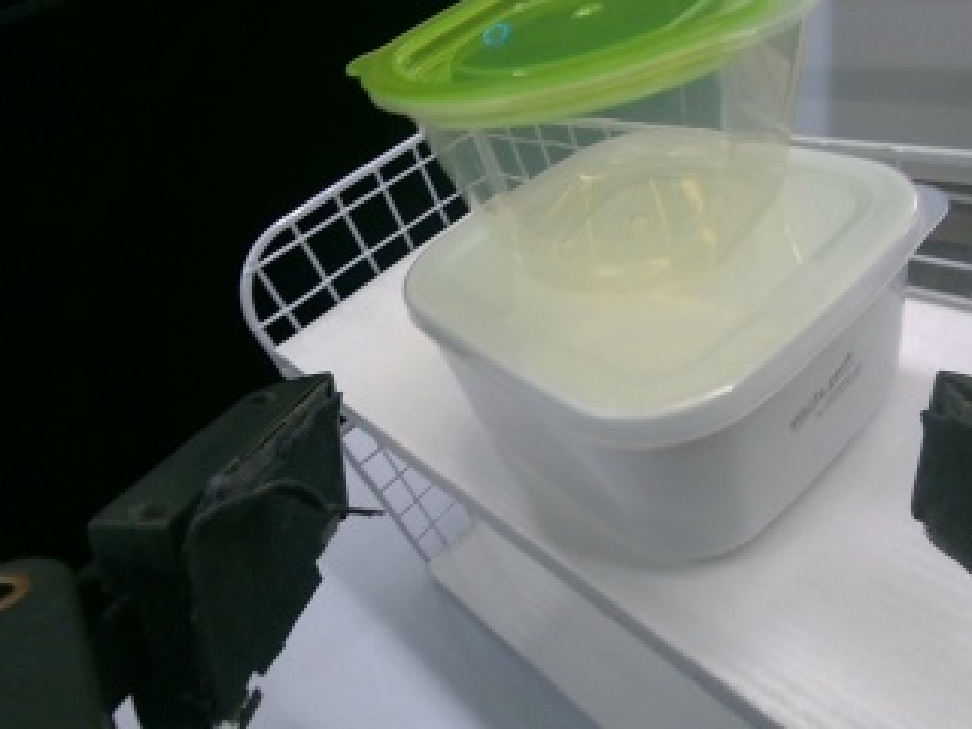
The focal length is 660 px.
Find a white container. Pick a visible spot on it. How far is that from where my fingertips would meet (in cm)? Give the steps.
Where the fingertips would meet: at (625, 402), depth ~ 11.2 cm
White container: at (675, 390), depth ~ 13.5 cm
Forward = object depth - fingertip depth = 13.5 - 11.2 = 2.3 cm
Right of the fingertips ~ 1.2 cm
Down from the fingertips ~ -0.1 cm
Total distance = sqrt(forward**2 + right**2 + down**2) = sqrt(2.3**2 + 1.2**2 + (-0.1)**2) = 2.6 cm
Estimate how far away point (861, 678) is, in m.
0.144
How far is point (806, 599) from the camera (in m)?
0.161
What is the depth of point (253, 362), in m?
1.120
